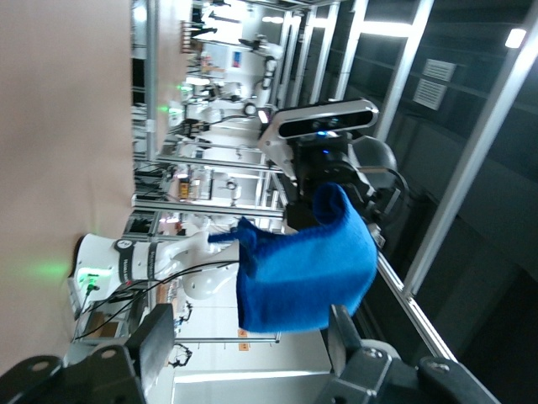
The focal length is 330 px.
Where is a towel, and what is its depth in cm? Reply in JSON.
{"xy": [292, 275], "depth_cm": 23.2}
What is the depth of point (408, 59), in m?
1.565
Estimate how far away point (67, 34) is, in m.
0.763
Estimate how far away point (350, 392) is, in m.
0.085
